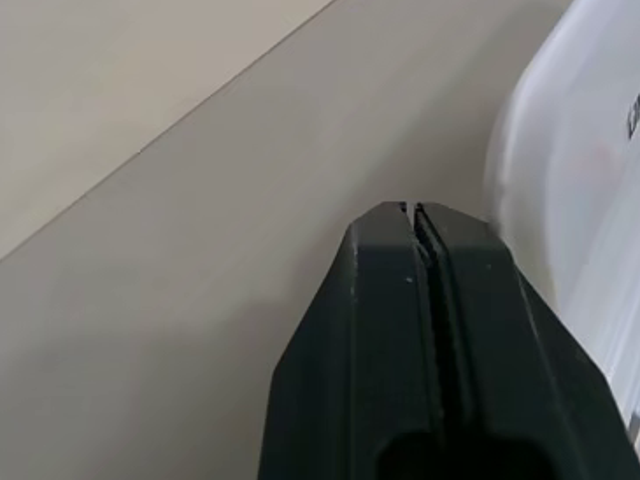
Estimate depth: pixel (184, 179). [inches] Round it.
Answer:
~9 in.
Need depth of pixel (525, 120) from the camera. [inches] Round it.
Answer:
~4 in.
For pixel (497, 242) and pixel (484, 34), which is farther from the camera?
Answer:
Pixel (484, 34).
How much distance separates the camera from pixel (113, 240)? [inches] Round it.
Answer:
~8 in.
Depth comparison between pixel (405, 218) and pixel (332, 102): which is farther?
Answer:
Pixel (332, 102).
